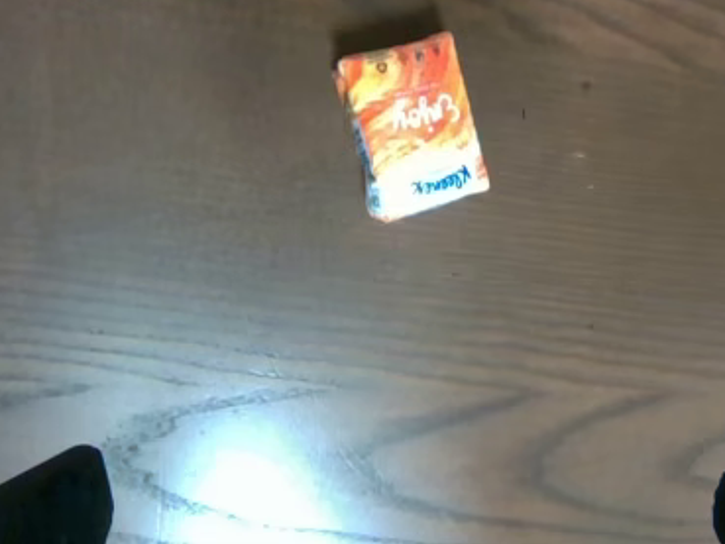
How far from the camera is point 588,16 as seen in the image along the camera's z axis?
316 mm

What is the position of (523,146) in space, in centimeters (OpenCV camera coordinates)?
(8.2, -6.4, 31.8)

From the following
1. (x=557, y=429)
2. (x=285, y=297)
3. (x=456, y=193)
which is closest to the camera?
(x=456, y=193)

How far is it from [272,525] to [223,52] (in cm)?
22.7

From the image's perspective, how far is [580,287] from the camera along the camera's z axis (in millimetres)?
334

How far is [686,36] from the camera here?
1.073ft

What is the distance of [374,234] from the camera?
1.021ft

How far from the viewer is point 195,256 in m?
0.30

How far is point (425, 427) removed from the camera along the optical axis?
329 millimetres

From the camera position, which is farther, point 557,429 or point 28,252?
point 557,429

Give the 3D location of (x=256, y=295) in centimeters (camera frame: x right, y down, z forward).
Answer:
(-4.9, 1.1, 30.5)

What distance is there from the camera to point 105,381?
0.979ft

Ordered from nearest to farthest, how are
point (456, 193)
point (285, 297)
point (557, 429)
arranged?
point (456, 193) < point (285, 297) < point (557, 429)

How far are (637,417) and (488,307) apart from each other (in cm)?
11.4

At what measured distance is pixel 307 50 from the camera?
0.965ft

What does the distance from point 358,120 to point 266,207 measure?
0.206 feet

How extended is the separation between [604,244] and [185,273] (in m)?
0.21

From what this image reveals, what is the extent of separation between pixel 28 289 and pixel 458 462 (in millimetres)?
222

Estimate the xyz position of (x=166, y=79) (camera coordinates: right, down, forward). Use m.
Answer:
(-0.086, -0.085, 0.285)

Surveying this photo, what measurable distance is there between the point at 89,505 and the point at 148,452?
0.22 meters

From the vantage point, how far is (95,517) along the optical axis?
0.10 m

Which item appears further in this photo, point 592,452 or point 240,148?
point 592,452

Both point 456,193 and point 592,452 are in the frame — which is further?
point 592,452
